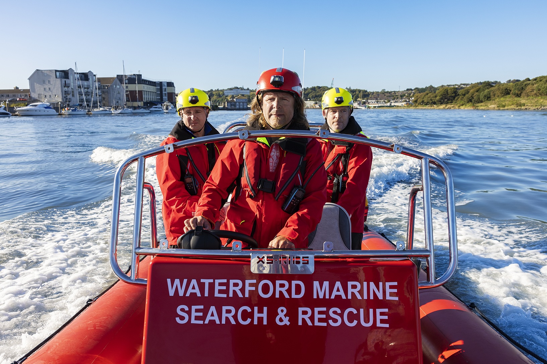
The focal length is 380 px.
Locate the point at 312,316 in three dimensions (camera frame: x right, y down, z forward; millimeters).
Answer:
(159, 554, 1563)

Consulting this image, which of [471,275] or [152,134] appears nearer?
[471,275]

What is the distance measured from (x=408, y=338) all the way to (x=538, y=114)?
59.3 m

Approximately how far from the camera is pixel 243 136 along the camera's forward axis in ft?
5.78

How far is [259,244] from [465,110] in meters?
76.4

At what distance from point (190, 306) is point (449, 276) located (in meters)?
1.12

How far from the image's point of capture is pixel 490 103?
7512 cm

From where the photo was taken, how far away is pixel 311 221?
1974 mm

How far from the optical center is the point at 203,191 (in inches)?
83.5

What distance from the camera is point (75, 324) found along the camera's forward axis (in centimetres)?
210

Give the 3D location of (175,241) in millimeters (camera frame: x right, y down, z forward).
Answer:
(-743, 451, 2877)

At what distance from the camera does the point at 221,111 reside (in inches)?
3009

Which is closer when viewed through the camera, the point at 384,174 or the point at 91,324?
the point at 91,324

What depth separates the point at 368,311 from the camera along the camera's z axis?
1.57 meters

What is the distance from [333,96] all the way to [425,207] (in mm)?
1982

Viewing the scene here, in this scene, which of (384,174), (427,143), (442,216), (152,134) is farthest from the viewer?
(152,134)

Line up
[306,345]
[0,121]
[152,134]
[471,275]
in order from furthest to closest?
1. [0,121]
2. [152,134]
3. [471,275]
4. [306,345]

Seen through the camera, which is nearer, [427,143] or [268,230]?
[268,230]

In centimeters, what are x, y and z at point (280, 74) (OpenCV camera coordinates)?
(4, -59, 209)

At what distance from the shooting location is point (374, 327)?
1.56 m

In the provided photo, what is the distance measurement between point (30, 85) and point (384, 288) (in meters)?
84.9

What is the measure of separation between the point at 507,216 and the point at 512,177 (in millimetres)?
3866

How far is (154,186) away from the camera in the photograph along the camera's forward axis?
26.5 feet
